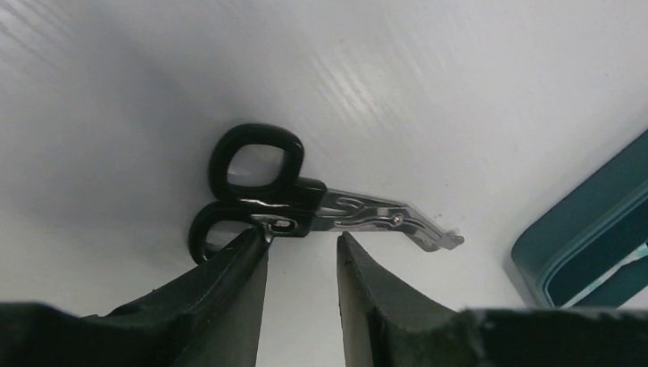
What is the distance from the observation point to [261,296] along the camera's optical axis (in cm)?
13.7

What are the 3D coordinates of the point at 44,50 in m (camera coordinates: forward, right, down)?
(0.094, -0.070, -0.033)

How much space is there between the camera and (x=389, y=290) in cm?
8.7

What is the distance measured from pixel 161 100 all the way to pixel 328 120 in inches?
2.23

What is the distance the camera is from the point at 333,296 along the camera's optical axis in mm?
201

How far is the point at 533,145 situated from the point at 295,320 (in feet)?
0.495

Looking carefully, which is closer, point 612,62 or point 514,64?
point 514,64

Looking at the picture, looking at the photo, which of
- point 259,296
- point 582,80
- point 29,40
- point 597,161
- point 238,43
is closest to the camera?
point 29,40

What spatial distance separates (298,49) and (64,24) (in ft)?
0.205

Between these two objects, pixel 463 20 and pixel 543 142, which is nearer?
pixel 463 20

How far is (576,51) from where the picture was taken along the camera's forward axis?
174 mm

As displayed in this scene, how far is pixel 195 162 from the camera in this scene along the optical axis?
0.128 metres

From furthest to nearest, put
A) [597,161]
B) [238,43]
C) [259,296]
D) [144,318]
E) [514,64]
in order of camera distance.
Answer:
1. [597,161]
2. [514,64]
3. [259,296]
4. [238,43]
5. [144,318]

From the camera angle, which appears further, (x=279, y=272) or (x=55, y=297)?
(x=279, y=272)

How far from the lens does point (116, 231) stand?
13.0 centimetres

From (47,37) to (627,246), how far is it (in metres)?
0.344

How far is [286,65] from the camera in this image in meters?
0.123

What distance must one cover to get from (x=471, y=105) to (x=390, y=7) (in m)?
0.061

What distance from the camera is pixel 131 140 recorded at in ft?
0.378

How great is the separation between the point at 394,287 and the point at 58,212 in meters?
0.104

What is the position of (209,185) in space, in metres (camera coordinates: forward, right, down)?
(0.134, -0.040, 0.001)

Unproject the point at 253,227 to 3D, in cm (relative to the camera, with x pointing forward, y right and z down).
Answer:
(14.9, -2.7, 1.7)

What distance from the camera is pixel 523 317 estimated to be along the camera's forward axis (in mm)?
33
